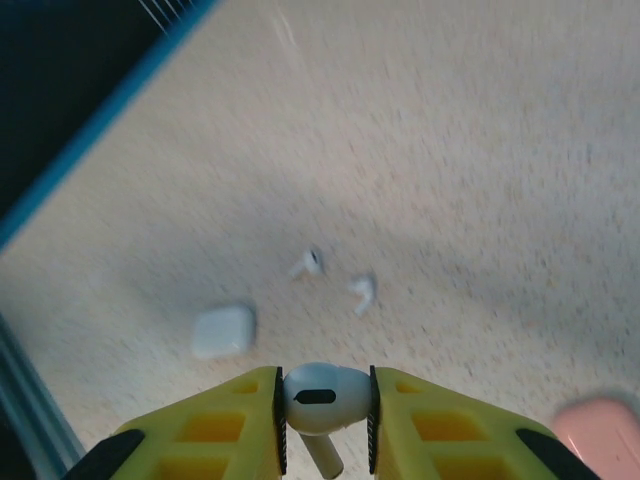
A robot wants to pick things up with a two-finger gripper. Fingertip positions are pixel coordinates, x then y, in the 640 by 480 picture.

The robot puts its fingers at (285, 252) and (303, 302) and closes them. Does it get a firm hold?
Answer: No

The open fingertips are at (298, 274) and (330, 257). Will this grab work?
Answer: Yes

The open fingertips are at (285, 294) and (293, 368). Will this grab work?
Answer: No

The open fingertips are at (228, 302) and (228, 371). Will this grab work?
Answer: Yes

